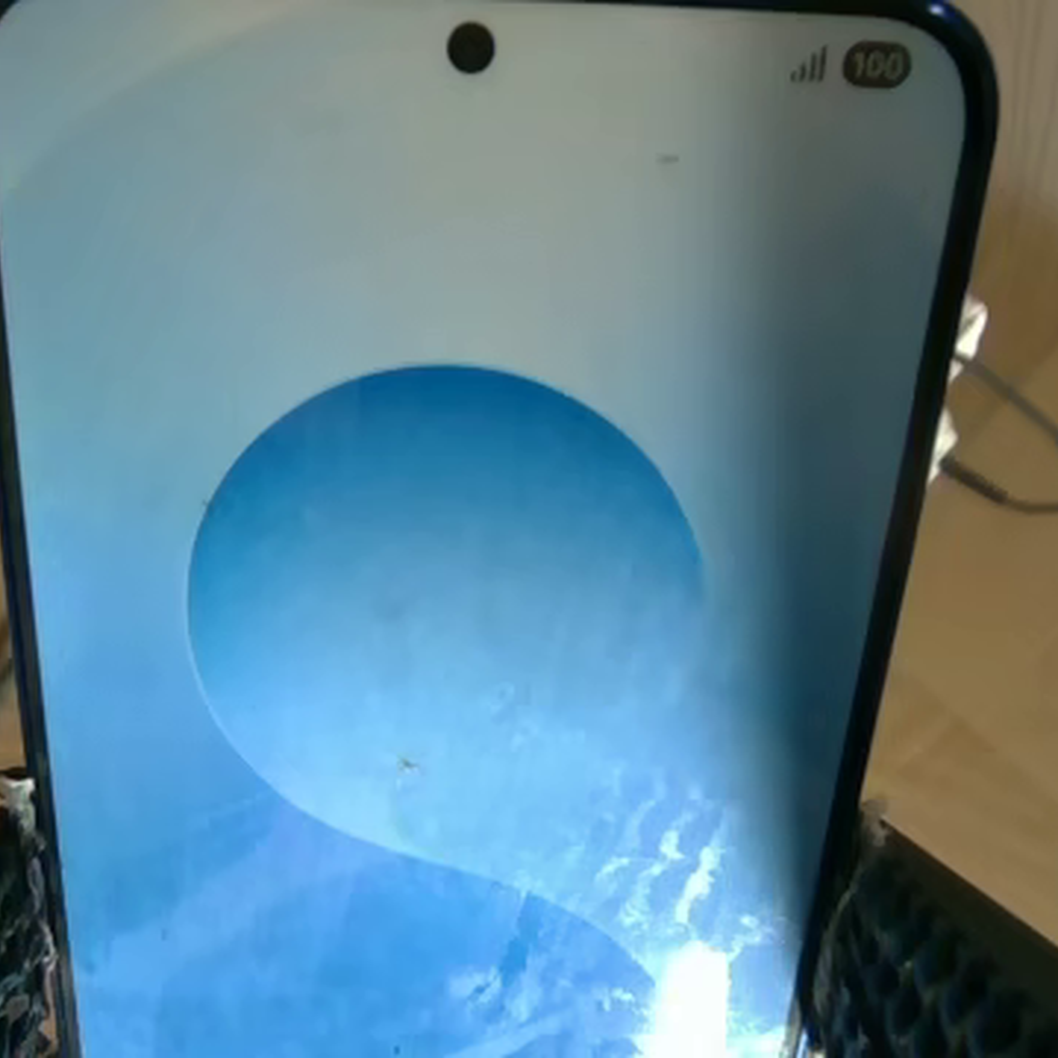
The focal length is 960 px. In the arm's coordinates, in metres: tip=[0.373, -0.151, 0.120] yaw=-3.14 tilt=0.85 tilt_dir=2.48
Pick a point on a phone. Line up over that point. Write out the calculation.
Phone: at (474, 280)
Spot straight below the gripper: (441, 866)
Gap right in the picture: about 0.021 m
Gap up in the picture: about 0.050 m
Picture right, in the arm's axes = (cos(yaw), sin(yaw)) = (cos(-3.14), sin(-3.14)) = (-1.000, -0.002)
Picture up, in the arm's axes = (-sin(yaw), cos(yaw)) = (0.002, -1.000)
Move = gap right * picture right + gap up * picture up = 0.021 * (-1.000, -0.002) + 0.050 * (0.002, -1.000) = (-0.021, -0.050) m
Target = tip + move = (0.373, -0.151) + (-0.021, -0.050) = (0.352, -0.201) m
Length of the move = sqrt((-0.021)^2 + (-0.050)^2) = 0.054 m
Lined up to begin with (within 0.02 m)? 0.054 >= 0.02, so no
